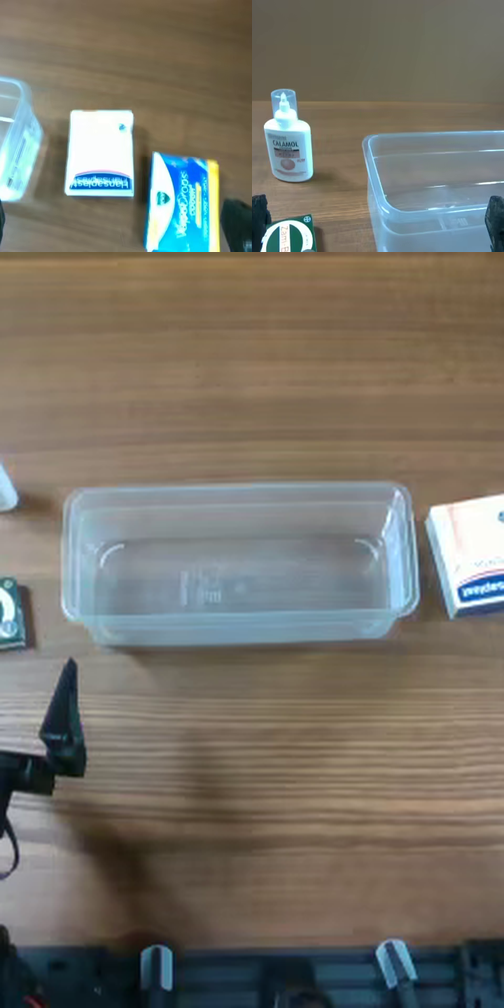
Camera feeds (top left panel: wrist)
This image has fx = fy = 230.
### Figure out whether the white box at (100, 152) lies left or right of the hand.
For the white box at (100, 152), it's left.

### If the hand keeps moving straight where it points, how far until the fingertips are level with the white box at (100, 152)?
17 centimetres more.

